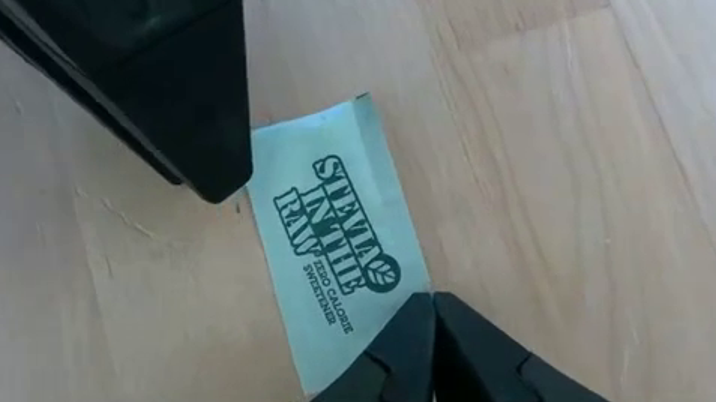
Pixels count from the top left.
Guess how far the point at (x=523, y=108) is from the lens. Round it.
~11 centimeters.
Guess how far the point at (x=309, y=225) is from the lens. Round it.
~11 centimeters.
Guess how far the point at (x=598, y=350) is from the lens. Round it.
~10 centimeters.
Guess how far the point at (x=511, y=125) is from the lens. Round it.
~11 centimeters.
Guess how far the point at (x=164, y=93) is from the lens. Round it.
~9 centimeters.
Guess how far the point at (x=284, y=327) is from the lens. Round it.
~11 centimeters.
